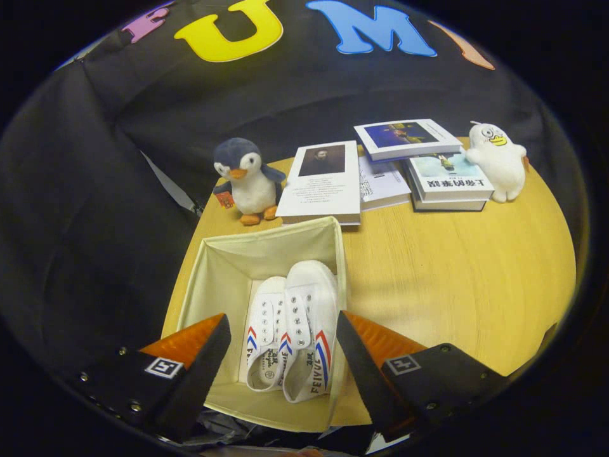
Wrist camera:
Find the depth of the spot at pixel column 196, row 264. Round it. 26 cm
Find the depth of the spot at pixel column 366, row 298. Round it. 33 cm
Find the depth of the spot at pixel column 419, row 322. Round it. 27 cm
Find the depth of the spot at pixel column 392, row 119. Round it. 57 cm
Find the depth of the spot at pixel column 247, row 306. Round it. 36 cm
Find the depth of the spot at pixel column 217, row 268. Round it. 30 cm
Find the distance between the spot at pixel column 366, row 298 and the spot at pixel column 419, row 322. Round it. 11 cm
